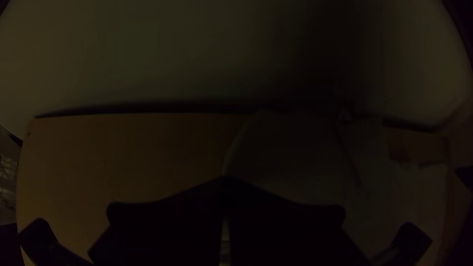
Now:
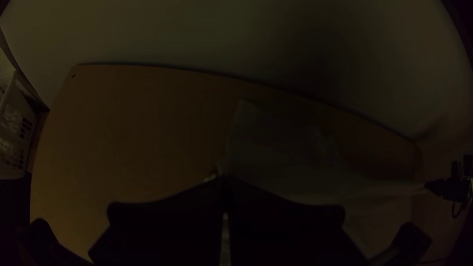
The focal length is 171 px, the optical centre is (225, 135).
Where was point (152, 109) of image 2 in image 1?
[84, 177]
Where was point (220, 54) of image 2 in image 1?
[155, 74]
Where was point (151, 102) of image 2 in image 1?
[83, 167]
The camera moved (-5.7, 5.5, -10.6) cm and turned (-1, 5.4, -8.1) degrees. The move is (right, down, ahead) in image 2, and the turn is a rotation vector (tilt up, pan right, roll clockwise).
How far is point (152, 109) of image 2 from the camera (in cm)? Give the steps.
Match in image 1: (84, 177)
Lens distortion: too large to triangulate
Depth ≈ 21.6 cm
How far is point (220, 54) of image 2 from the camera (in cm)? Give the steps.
Match in image 1: (155, 74)
Lens distortion: too large to triangulate
Depth ≈ 23.1 cm
